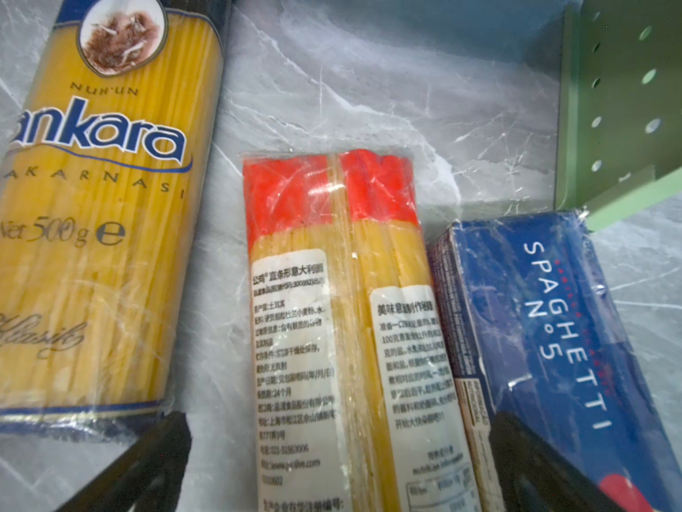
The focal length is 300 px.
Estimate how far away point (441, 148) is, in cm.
18.1
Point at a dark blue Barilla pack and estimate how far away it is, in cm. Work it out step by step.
Location: (540, 352)
Endpoints: (460, 402), (637, 362)
Span in the image = √((637 − 460)² + (402 − 362)²) = 181 px
Real span ≈ 7.4 cm
Depth = focal length × real span / span in the image = 300 × 7.4 / 181 = 12.3 cm
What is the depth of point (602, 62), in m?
0.183
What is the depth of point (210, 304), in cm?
14.3
